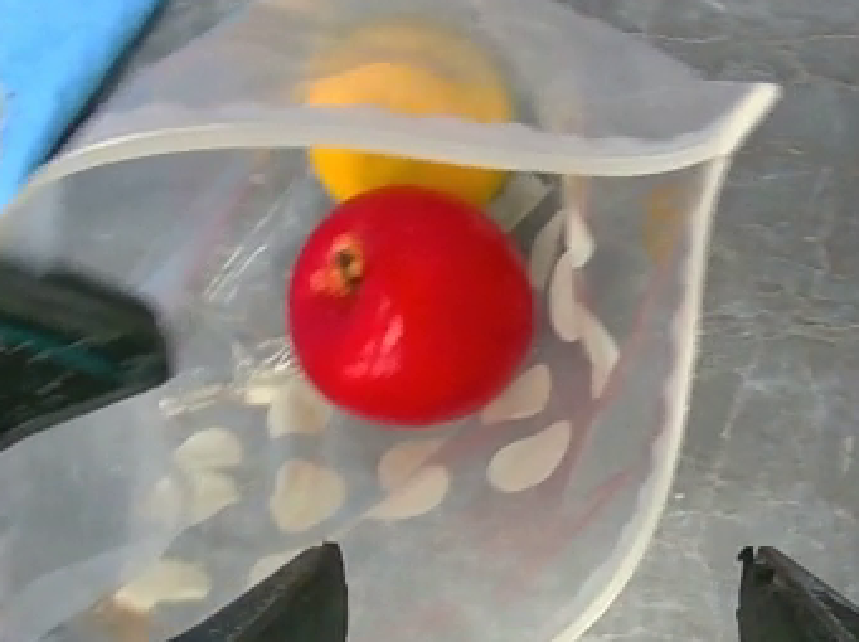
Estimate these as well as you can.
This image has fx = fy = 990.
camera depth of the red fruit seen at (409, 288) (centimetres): 29.9
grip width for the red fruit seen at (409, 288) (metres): 0.079
